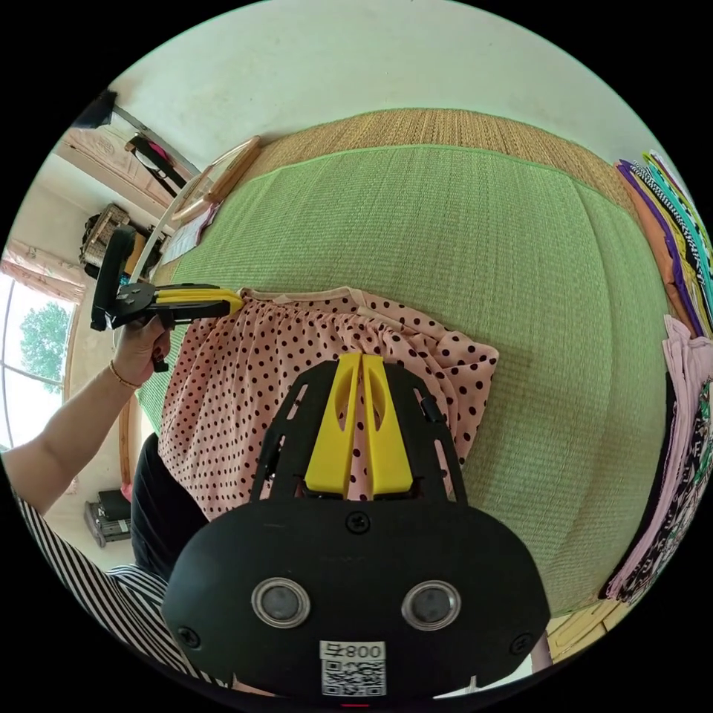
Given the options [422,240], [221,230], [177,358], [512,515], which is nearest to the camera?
[512,515]

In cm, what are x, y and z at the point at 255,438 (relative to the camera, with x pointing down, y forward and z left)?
(8.9, 21.7, 12.1)

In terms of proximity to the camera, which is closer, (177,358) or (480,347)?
(480,347)

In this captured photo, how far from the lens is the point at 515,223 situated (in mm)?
182

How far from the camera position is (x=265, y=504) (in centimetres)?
4.7

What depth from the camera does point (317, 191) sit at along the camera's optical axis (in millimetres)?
291

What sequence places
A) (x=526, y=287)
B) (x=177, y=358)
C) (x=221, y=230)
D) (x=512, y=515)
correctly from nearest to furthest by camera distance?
(x=512, y=515) < (x=526, y=287) < (x=177, y=358) < (x=221, y=230)

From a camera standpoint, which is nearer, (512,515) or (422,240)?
(512,515)

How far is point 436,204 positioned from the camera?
0.219 metres

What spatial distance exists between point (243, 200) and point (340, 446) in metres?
0.610

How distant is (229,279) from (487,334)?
0.413 metres

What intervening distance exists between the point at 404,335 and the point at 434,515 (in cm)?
16.1

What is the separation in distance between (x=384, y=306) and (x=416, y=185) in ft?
0.705

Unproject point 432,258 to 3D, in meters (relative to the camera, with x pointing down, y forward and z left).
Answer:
(-0.116, 0.209, -0.083)

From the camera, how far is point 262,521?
42mm

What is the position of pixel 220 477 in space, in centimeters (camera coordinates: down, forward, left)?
(16.2, 22.8, 19.7)

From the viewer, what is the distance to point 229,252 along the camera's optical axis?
345 millimetres

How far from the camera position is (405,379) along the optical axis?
100 millimetres

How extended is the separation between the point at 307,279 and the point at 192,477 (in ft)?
1.182

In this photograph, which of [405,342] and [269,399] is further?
[269,399]

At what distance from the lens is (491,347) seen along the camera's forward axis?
0.152 meters

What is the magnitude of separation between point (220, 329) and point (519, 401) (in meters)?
0.388

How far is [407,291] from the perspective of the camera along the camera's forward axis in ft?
0.696
